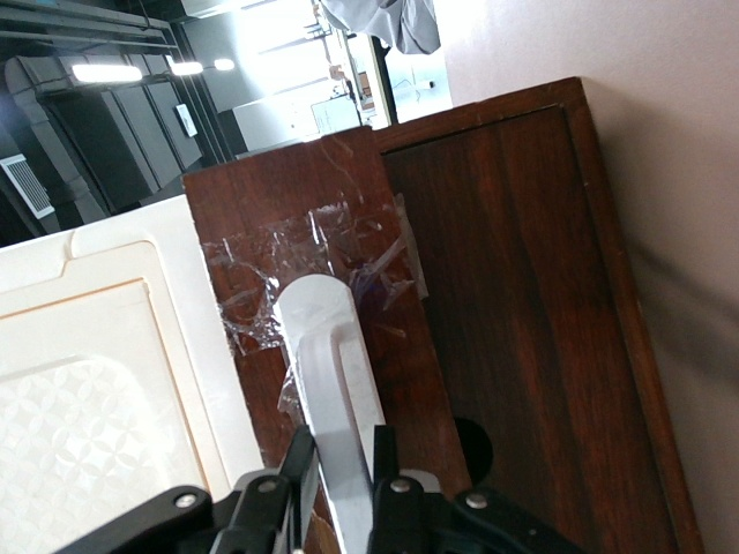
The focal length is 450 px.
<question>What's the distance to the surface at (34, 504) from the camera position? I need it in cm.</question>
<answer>25.7 centimeters</answer>
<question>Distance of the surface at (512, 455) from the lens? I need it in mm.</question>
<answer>243 millimeters</answer>
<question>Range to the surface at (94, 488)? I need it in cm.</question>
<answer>25.3 centimeters</answer>
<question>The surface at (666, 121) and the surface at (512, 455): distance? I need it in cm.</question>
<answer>17.7 centimeters</answer>
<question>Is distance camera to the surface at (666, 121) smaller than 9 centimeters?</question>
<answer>no</answer>
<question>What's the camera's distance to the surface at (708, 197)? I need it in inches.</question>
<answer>6.8 inches</answer>
